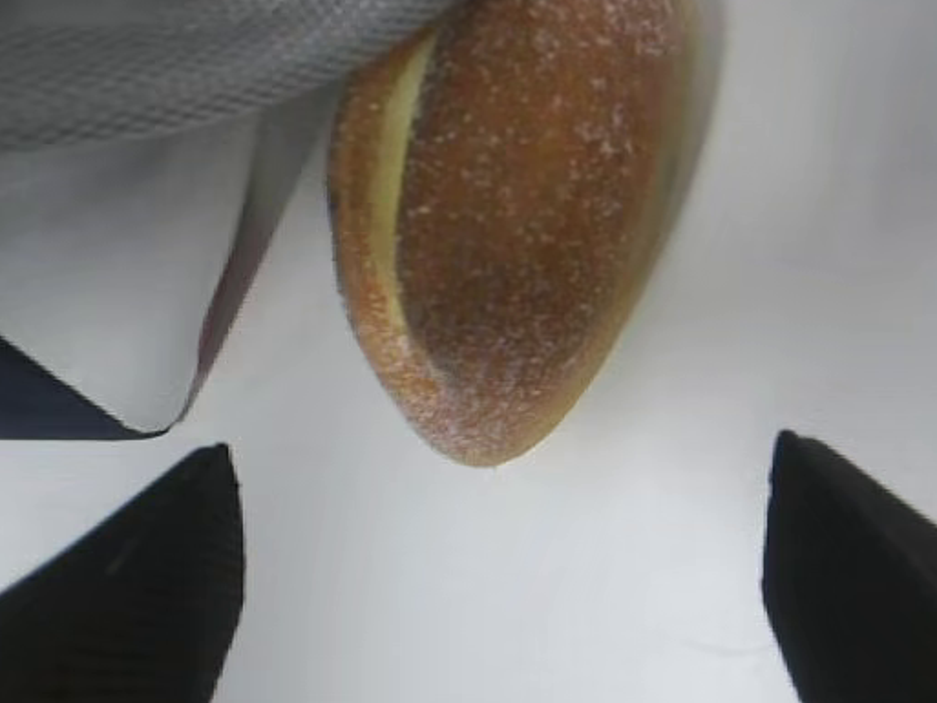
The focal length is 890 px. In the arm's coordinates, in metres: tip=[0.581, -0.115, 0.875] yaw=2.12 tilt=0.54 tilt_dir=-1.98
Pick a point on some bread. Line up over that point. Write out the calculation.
Bread: at (517, 201)
Going straight down, the gripper lands at: (624, 424)
Gap right in the picture ≈ -0.006 m
Gap up in the picture ≈ 0.045 m
Picture right, in the arm's axes = (cos(yaw), sin(yaw)) = (cos(2.12), sin(2.12)) = (-0.522, 0.853)
Picture up, in the arm's axes = (-sin(yaw), cos(yaw)) = (-0.853, -0.522)
Move = gap right × picture right + gap up × picture up = -0.006 × (-0.522, 0.853) + 0.045 × (-0.853, -0.522) = (-0.035, -0.029) m
Goal = tip + move = (0.581, -0.115) + (-0.035, -0.029) = (0.546, -0.144) m
Distance to move = √((-0.035)² + (-0.029)²) = 0.045 m
Lined up to begin with (within 0.02 m)? 0.045 ≥ 0.02, so no
